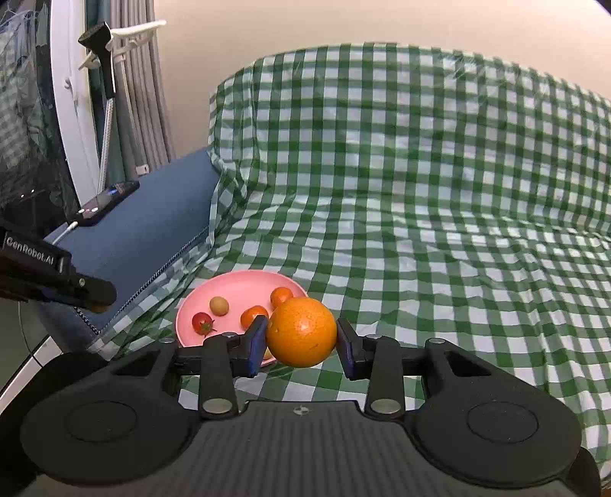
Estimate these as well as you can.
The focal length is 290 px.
Find the true width of the bright orange fruit at x=302, y=330. In cm, please. Format: JSON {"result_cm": 3.1}
Please report the distance between the lens and the phone. In cm, please. Format: JSON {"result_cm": 36.9}
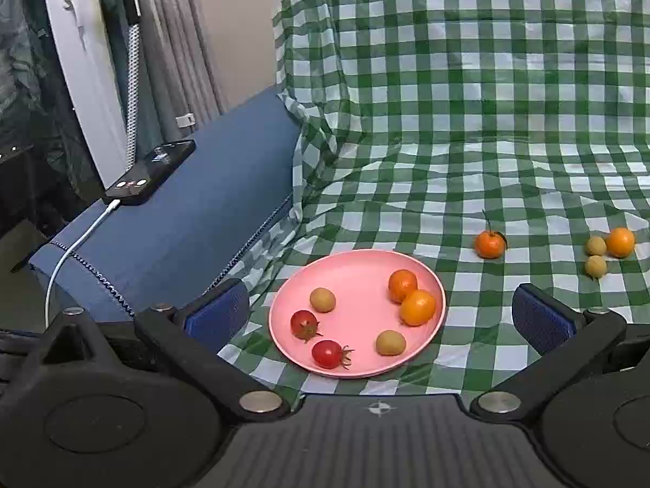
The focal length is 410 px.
Find the true width of the orange at x=417, y=309. In cm, please. Format: JSON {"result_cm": 3.6}
Please report the distance between the lens and the orange at x=417, y=309. In cm, please. Format: JSON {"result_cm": 41.4}
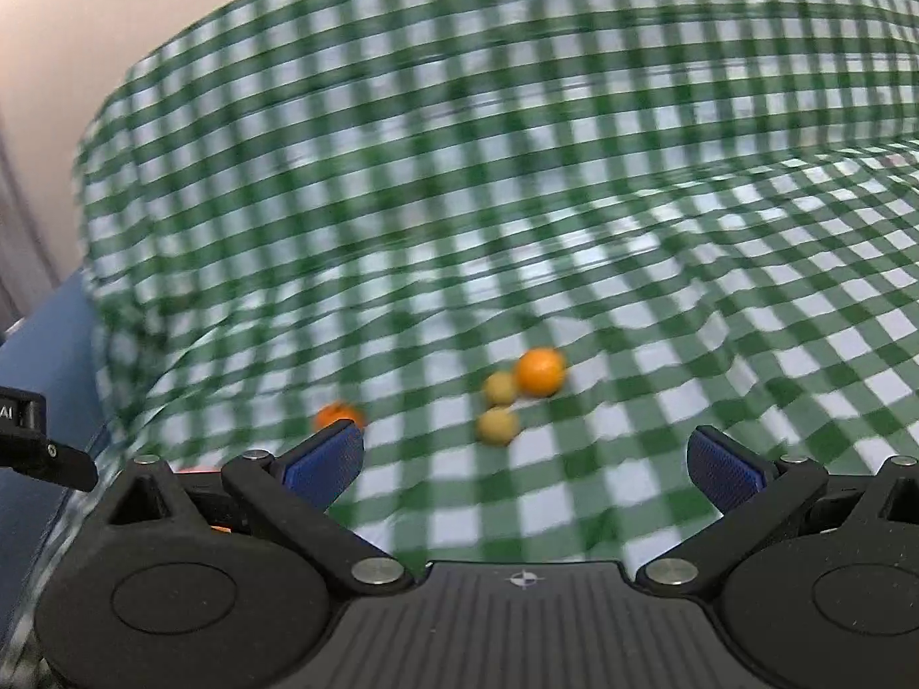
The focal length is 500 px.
Please report the distance between the lens and the yellow fruit at x=496, y=427. In cm, please. Format: JSON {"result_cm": 35.2}
